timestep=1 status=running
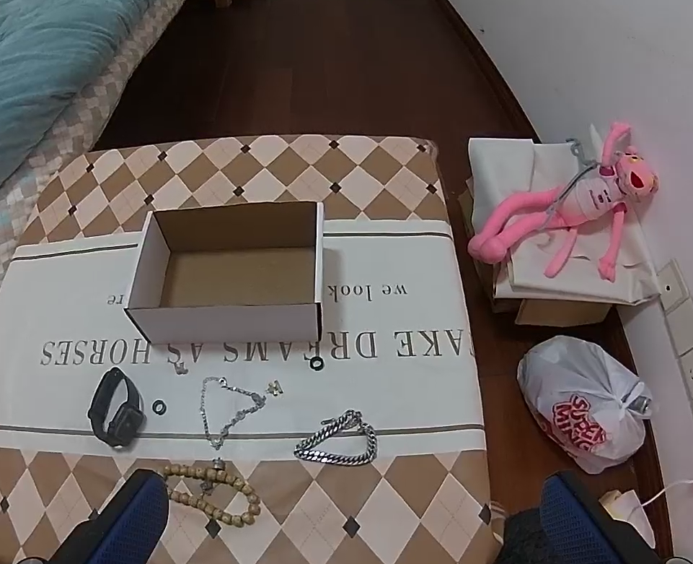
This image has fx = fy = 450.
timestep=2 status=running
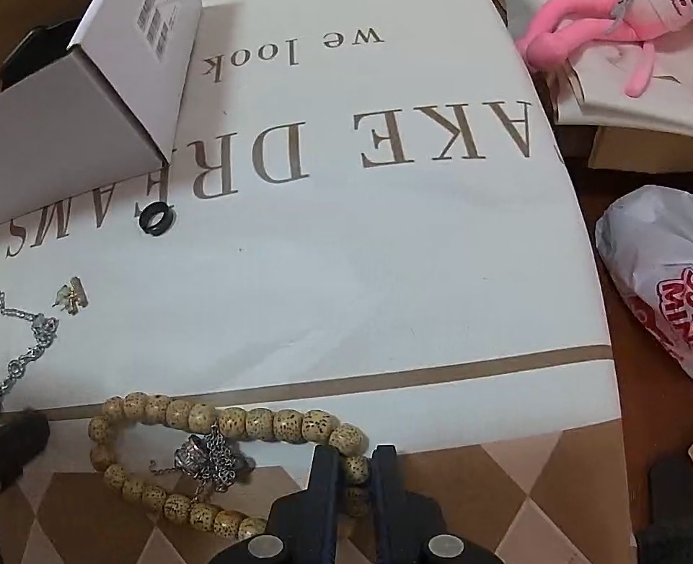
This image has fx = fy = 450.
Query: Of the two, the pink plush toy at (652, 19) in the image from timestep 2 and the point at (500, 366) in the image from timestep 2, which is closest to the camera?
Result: The point at (500, 366) in the image from timestep 2 is in front.
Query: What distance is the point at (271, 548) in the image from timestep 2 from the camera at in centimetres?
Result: Around 7.1 centimeters.
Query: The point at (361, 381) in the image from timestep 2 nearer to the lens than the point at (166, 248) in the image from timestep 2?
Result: yes
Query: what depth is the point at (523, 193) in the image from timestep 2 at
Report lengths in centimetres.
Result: Roughly 14.7 centimeters.
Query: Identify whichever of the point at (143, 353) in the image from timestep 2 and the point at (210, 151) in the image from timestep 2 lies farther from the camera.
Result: Farther: the point at (210, 151) in the image from timestep 2
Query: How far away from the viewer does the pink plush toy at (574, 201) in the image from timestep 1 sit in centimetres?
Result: Roughly 83.0 centimeters.
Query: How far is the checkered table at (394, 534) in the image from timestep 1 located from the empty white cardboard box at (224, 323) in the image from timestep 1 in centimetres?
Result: I get 24.0 centimeters.
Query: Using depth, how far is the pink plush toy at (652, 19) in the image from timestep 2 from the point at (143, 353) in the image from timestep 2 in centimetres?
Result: Close to 72.9 centimeters.
